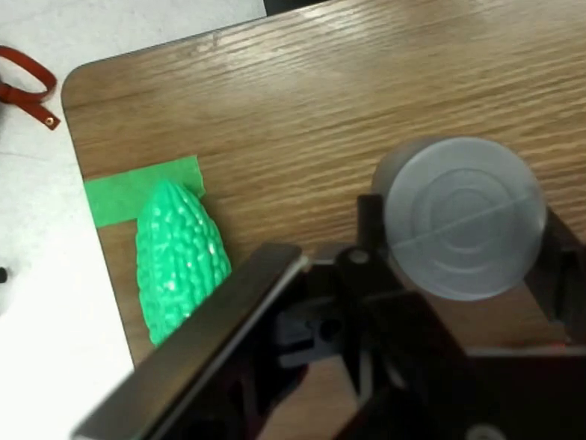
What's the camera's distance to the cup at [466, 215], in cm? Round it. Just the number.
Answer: 15
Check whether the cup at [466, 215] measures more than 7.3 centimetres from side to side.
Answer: Nope
